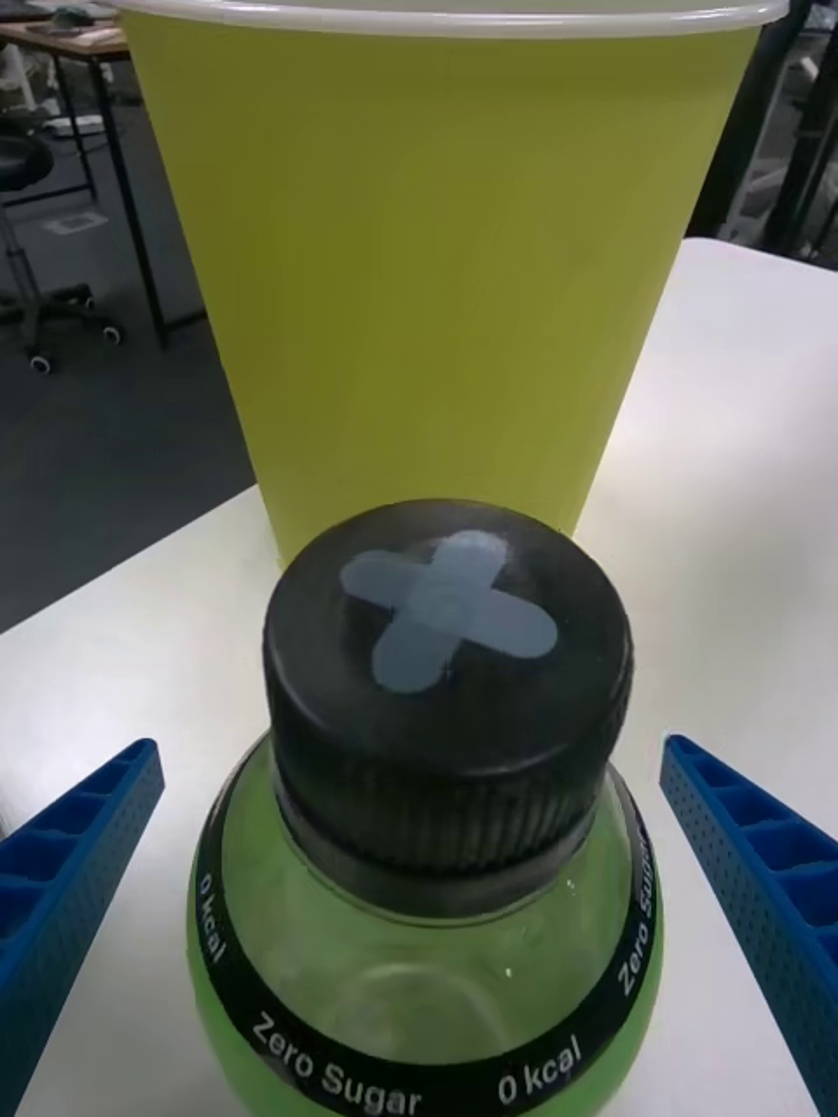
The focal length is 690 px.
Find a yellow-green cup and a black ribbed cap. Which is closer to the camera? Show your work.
Yellow-green cup: at (384, 253), depth ≈ 18.7 cm
Black ribbed cap: at (419, 700), depth ≈ 4.9 cm
Compare the depths: 4.9 < 18.7
Answer: black ribbed cap
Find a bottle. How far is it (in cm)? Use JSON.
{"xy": [435, 847], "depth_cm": 5.1}
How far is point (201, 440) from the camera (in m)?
1.683
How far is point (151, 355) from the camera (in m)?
1.967
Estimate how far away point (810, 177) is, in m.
1.321
